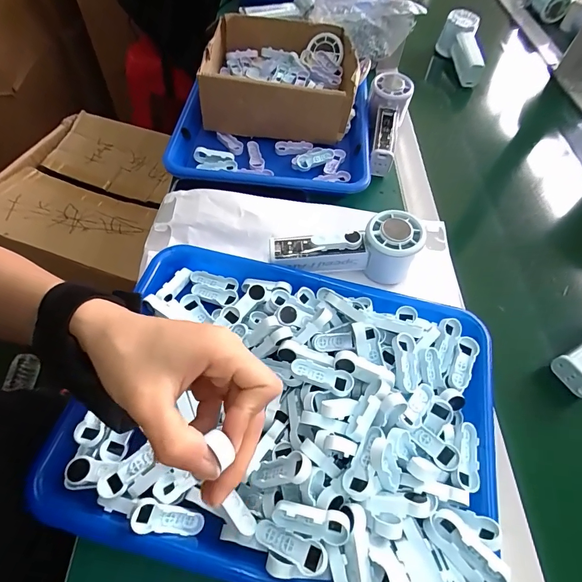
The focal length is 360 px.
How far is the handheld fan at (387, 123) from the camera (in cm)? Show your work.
Opposite edges: (400, 72), (371, 174)
Real span ~ 14.5 cm
Span in the image = sqrt((400 - 371)**2 + (174 - 72)**2) = 106 px
Depth = focal length * real span / span in the image = 360 * 14.5 / 106 = 49.2 cm
